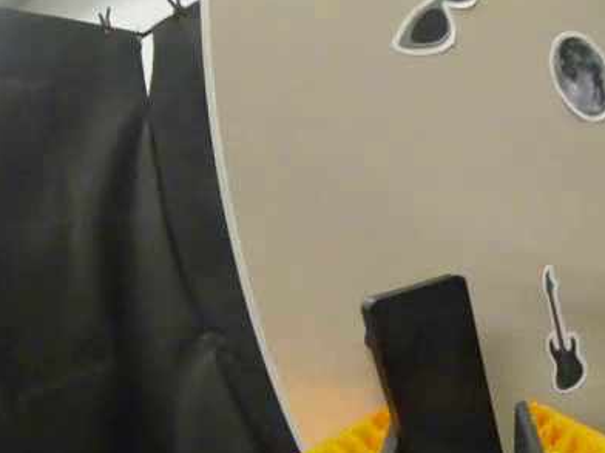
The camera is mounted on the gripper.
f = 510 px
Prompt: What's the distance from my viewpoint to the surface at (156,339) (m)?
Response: 1.26

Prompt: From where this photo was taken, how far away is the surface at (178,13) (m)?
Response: 1.46

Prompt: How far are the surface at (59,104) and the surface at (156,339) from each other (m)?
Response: 0.75

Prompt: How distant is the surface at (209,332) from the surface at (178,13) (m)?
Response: 1.09

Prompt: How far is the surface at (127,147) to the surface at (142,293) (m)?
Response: 0.47

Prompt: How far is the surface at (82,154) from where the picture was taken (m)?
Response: 1.28

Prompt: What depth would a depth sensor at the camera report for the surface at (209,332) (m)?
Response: 1.34

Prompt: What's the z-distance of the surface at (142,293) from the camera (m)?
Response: 1.29

